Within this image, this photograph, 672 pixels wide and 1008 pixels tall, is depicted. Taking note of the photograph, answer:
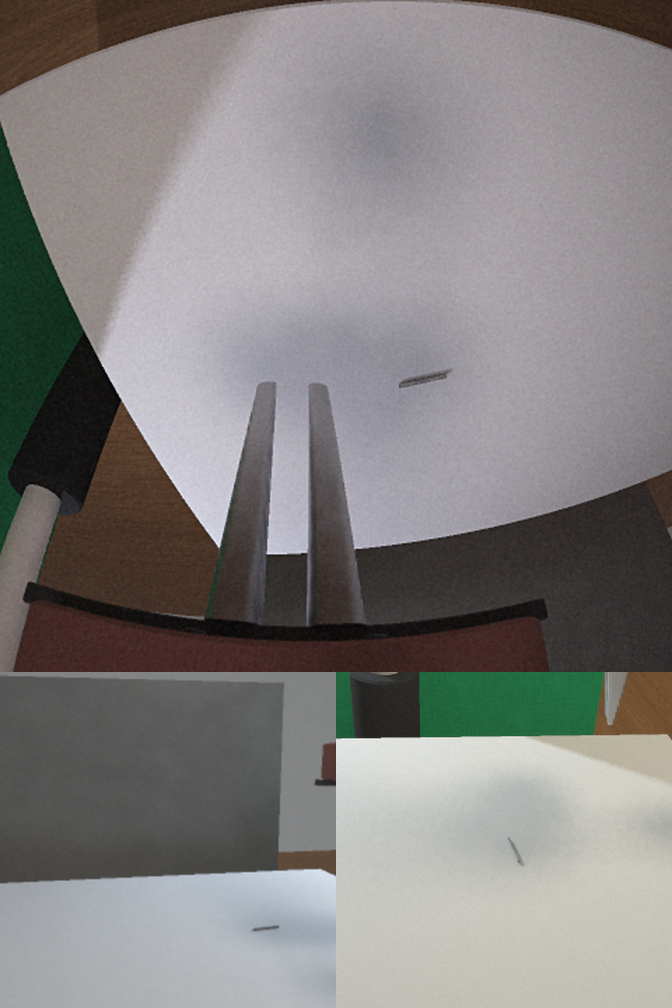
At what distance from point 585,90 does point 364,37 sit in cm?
12.1

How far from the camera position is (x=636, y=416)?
13.52 inches

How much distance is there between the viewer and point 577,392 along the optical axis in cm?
30.2

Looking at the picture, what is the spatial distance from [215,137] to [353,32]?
80 millimetres

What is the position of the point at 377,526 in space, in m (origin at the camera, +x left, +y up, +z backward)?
(-0.050, -0.212, -0.413)

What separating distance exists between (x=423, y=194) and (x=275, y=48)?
10.0 centimetres

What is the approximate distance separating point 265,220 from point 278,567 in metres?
0.644

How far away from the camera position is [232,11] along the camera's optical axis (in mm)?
677

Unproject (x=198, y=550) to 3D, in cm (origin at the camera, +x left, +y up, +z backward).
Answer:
(88.1, -143.8, -229.9)

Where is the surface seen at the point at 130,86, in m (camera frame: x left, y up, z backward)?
(0.090, 0.115, -0.142)

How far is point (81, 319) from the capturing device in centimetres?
21.7

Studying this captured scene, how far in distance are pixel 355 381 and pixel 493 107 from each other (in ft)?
0.609

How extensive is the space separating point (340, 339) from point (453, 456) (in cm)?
17.3

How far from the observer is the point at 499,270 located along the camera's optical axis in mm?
223

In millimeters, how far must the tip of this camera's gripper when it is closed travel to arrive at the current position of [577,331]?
226

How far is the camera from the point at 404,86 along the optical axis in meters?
0.158

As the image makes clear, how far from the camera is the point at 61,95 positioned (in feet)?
0.447

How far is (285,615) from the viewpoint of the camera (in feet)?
1.828

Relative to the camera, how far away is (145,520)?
2007 mm
